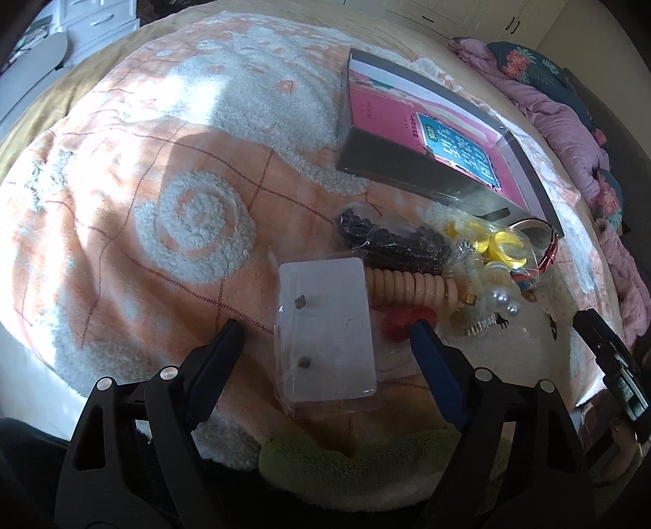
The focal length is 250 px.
Camera-to-spot at 439,136 range?
Answer:
approximately 25.0 cm
Relative to the camera, is the tray at 411,171 nearer than the green towel at 366,460? Reply YES or NO.
Answer:
NO
What's the difference between how far the spot at 247,202 is and how far the spot at 135,329 is from the camera?
Answer:
approximately 5.1 cm
Depth-wise, how much farther is the spot at 276,95 than the spot at 211,436?
Answer:
approximately 12.2 cm
How far off is the spot at 220,254 from whoever took this picture?
Answer:
approximately 11.5 cm
Measure how far the green towel at 366,460 and the tray at 411,171 are from each other.
Answer:
approximately 18.3 cm
